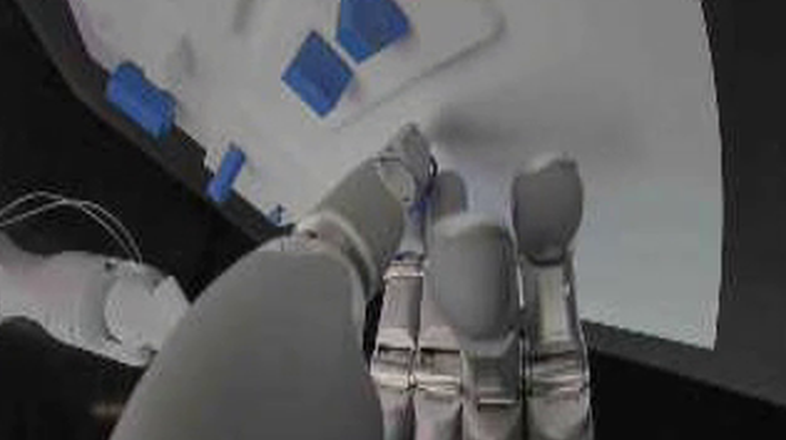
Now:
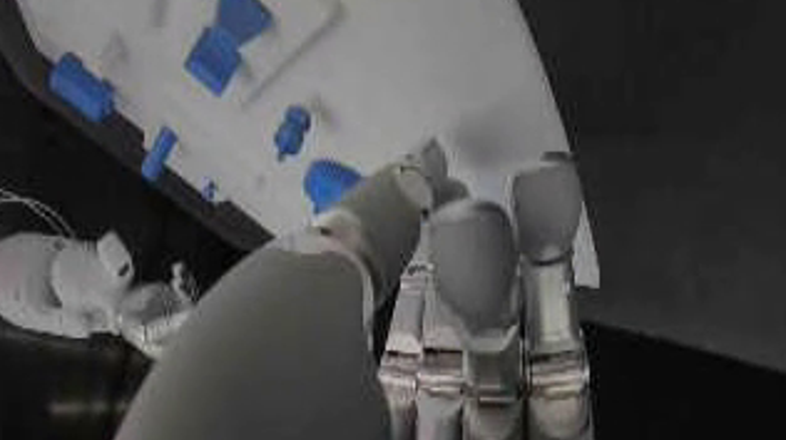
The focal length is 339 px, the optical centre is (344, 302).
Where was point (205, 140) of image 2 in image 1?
[282, 163]
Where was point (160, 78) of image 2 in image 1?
[236, 91]
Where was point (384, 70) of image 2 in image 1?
[536, 105]
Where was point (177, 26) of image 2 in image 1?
[266, 31]
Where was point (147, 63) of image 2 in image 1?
[221, 75]
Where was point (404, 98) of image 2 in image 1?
[553, 139]
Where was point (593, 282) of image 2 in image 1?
[709, 345]
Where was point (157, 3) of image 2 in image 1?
[245, 2]
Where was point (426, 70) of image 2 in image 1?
[591, 112]
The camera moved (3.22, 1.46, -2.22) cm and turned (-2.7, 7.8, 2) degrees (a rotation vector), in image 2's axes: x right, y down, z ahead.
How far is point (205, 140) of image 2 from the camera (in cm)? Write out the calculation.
In image 1: (282, 163)
Lens distortion: too large to triangulate
Depth by eye ≈ 25.8 cm
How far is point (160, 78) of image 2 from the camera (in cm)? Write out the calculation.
In image 1: (236, 91)
Lens distortion: too large to triangulate
Depth by eye ≈ 20.2 cm
